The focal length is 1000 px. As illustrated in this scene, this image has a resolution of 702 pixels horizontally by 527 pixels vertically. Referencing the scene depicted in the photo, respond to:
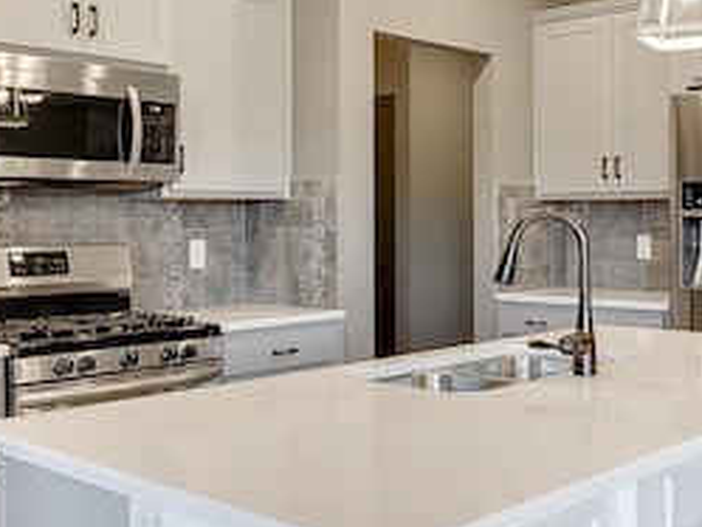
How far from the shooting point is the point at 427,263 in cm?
603

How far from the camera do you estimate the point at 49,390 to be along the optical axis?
3.19 meters

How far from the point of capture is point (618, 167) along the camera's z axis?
15.5 ft

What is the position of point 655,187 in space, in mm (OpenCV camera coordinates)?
(1440, -359, 4572)

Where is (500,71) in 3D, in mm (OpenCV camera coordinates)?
(754, -957, 4919)

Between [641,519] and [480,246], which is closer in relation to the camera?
[641,519]

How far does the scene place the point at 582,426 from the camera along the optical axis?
5.55ft

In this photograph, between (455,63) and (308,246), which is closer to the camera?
(308,246)

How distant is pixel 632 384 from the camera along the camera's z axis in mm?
2104

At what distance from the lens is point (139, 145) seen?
3.71 metres

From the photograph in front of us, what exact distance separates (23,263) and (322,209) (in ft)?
3.87

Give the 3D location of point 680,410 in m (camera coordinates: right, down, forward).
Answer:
(0.62, 0.28, 1.82)

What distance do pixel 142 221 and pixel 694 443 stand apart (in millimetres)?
2997

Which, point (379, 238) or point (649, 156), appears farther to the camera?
point (379, 238)

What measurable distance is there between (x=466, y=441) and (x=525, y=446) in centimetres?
10

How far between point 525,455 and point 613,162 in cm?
348

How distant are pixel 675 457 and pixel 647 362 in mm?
901

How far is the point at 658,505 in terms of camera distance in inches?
78.2

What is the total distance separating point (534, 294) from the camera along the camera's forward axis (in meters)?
4.68

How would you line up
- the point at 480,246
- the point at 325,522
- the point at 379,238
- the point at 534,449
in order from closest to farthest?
the point at 325,522, the point at 534,449, the point at 480,246, the point at 379,238

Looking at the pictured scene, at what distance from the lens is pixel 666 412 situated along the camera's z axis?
1.80 meters

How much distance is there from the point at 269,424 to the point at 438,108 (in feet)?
15.1

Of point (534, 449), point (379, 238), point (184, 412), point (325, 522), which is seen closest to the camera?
point (325, 522)
